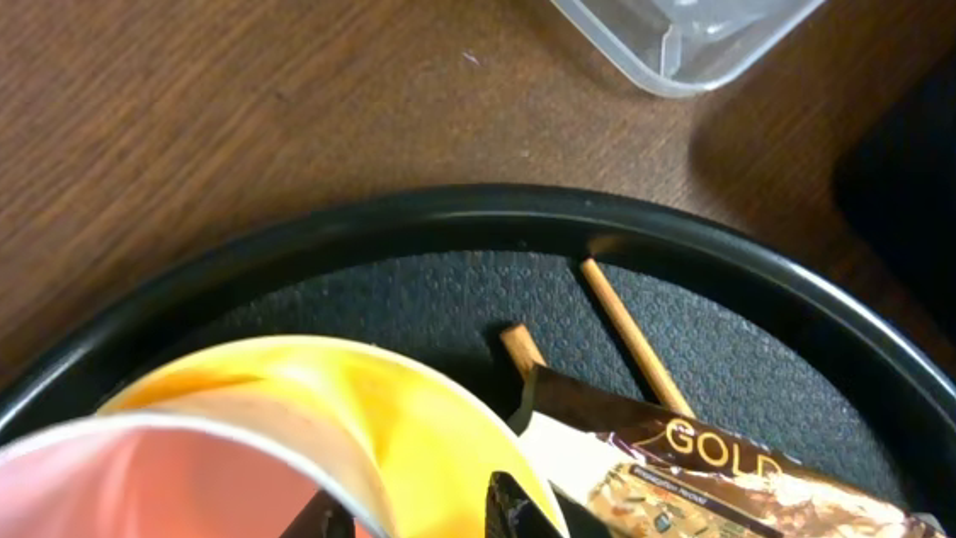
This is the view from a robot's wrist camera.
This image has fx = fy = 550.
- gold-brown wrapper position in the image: (730, 494)
